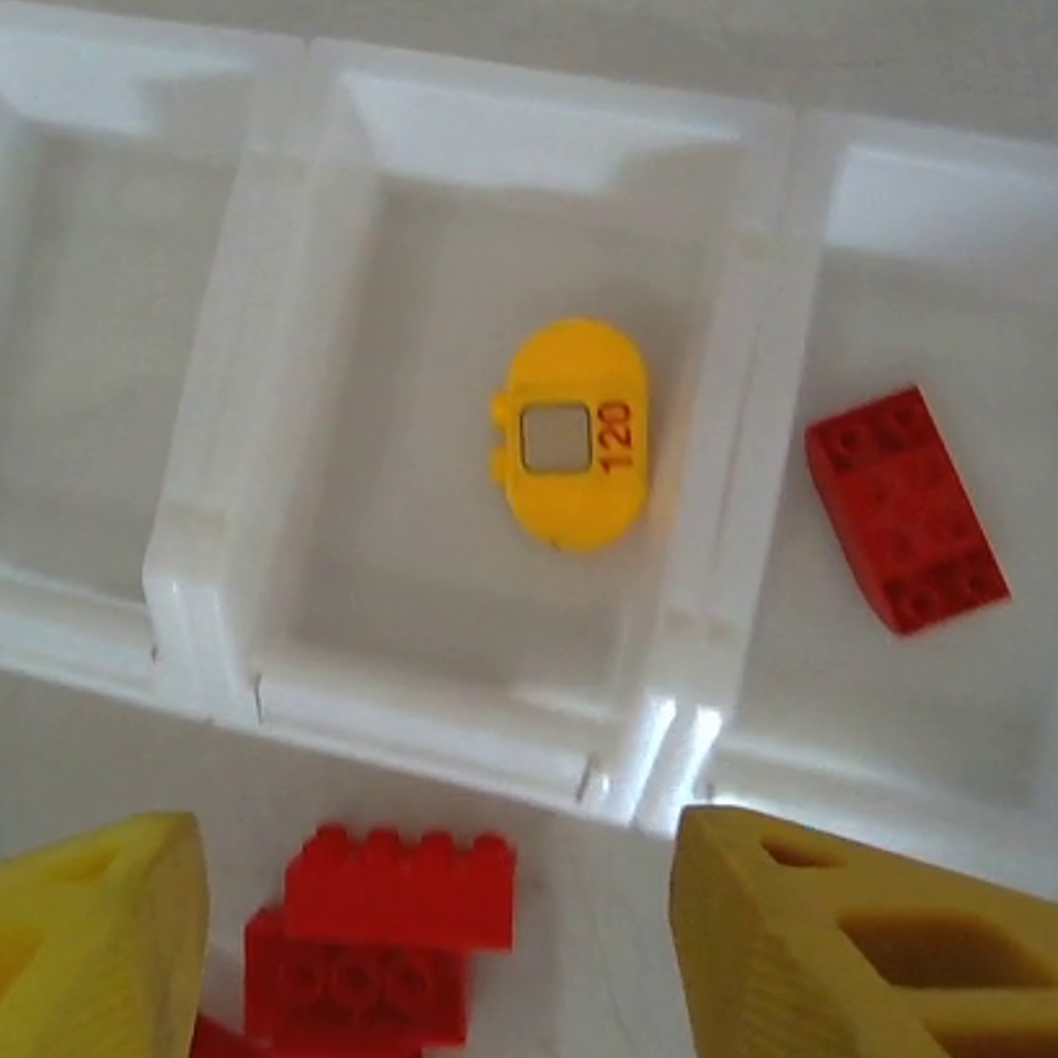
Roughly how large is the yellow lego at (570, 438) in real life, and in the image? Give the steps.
Physical span ≈ 6.4 cm
Edge pixels: (570, 319), (570, 549)
Apparent span = 549 − 319 = 230 px
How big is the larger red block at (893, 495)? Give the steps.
Physical span ≈ 6.2 cm
Edge pixels: (855, 409), (948, 619)
Apparent span = √((948 − 855)² + (619 − 409)²) = 230 px
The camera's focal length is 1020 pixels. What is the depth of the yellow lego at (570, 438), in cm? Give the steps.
Distance = focal length × physical span ÷ apparent span = 1020 × 6.4 ÷ 230 = 28.4 cm
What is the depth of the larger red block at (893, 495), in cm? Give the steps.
Distance = focal length × physical span ÷ apparent span = 1020 × 6.2 ÷ 230 = 27.5 cm
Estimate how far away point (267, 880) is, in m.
0.315
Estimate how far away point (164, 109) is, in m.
0.293
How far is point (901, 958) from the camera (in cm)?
7.2
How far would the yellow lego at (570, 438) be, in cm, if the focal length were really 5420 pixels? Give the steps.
Distance = focal length × physical span ÷ apparent span = 5420 × 6.4 ÷ 230 = 150.8 cm
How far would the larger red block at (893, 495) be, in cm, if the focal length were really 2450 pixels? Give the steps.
Distance = focal length × physical span ÷ apparent span = 2450 × 6.2 ÷ 230 = 66.0 cm
